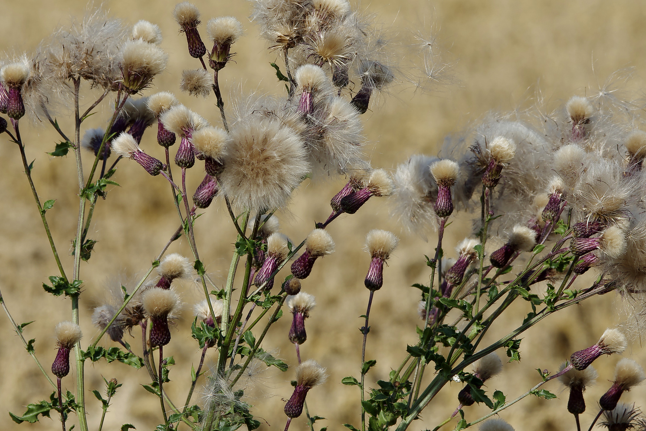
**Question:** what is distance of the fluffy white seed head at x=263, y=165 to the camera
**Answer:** 31.0 centimetres.

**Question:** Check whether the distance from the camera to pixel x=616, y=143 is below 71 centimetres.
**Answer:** Yes.

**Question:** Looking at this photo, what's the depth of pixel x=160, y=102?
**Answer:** 33.9 centimetres.

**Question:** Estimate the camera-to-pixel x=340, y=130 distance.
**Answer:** 32.5 centimetres.

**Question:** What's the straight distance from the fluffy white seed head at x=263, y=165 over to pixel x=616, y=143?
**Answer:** 16.2 centimetres.

